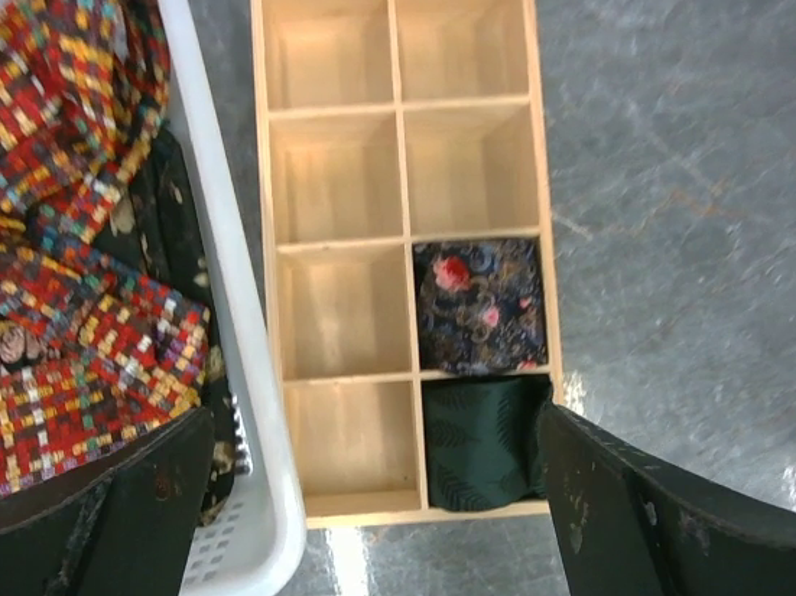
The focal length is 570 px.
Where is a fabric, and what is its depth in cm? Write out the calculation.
Position in the image: (480, 289)
Endpoints: (476, 243), (484, 372)
Span in the image = √((484 − 476)² + (372 − 243)²) = 129 px
Actual span ≈ 6.7 cm
Depth = focal length × actual span ÷ span in the image = 570 × 6.7 ÷ 129 = 29.6 cm
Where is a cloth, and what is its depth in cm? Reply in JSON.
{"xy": [72, 352], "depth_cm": 33.4}
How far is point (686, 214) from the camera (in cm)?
36.5
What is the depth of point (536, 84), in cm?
31.4
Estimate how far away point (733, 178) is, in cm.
36.6
